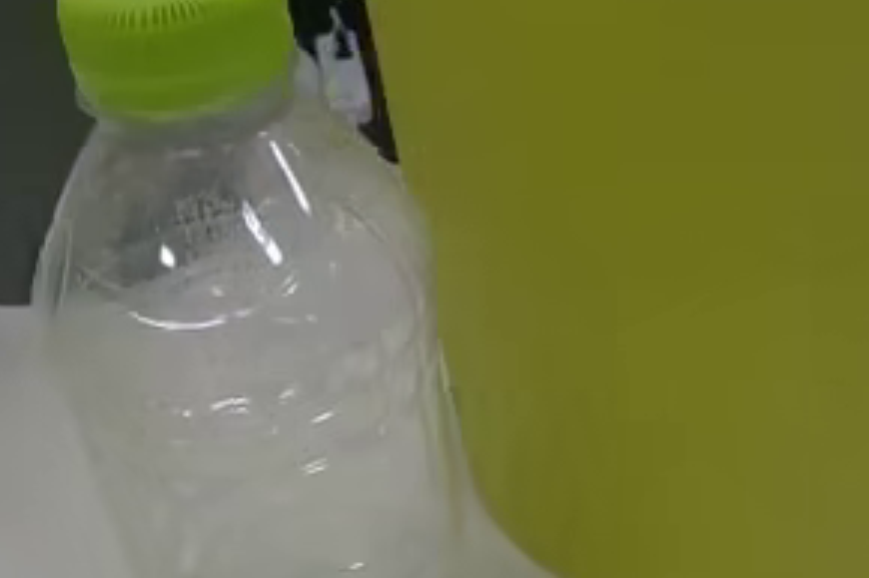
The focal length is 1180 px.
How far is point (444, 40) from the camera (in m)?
0.232
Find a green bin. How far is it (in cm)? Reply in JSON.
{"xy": [735, 115], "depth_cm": 20.4}
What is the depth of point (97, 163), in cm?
17.0
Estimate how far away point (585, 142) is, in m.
0.222
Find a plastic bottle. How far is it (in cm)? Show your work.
Position in the image: (277, 447)
Opposite edges: (92, 460), (440, 373)
Size in the image = sqrt((440 - 92)^2 + (460 - 373)^2) = 359 px
True size ≈ 5.8 cm
Depth = focal length * true size / size in the image = 1180 * 5.8 / 359 = 19.1 cm
